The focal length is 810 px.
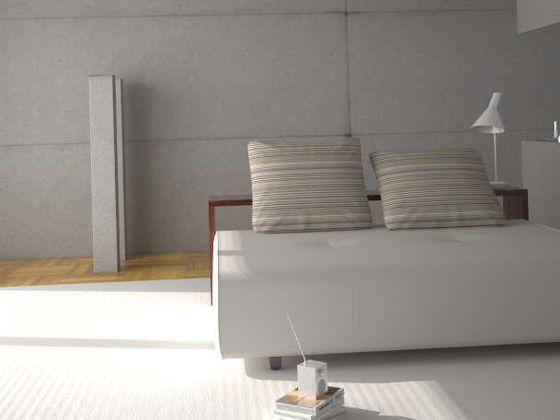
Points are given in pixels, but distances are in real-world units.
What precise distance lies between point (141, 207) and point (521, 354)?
178 inches

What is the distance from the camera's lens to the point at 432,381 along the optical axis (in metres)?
3.96

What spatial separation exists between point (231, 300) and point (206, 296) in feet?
6.40

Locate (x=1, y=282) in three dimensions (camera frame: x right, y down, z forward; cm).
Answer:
(-227, 58, 674)

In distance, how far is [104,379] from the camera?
4151 mm

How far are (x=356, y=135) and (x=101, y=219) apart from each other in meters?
2.64

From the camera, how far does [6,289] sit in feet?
21.1

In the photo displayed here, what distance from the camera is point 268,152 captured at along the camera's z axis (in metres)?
5.54

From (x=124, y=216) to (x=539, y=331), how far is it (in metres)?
4.42

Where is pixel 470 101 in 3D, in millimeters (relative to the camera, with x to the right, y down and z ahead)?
(1913, -1088, 8097)

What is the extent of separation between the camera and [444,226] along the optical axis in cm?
532

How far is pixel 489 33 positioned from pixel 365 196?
11.3ft

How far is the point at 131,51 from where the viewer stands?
25.5 feet

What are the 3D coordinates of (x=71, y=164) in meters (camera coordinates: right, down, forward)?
(-2.02, -0.44, 7.86)

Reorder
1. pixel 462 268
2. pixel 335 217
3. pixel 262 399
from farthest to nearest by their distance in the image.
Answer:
pixel 335 217
pixel 462 268
pixel 262 399

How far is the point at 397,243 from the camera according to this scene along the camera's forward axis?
4.79 meters

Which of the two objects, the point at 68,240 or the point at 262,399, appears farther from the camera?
the point at 68,240

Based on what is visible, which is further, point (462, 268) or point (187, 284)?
point (187, 284)

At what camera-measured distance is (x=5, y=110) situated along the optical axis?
25.4 ft

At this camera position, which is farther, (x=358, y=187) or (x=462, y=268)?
(x=358, y=187)

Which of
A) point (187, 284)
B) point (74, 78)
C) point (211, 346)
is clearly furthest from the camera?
point (74, 78)

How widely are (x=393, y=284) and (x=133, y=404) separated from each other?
1359 millimetres

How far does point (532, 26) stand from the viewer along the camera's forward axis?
6.81 metres
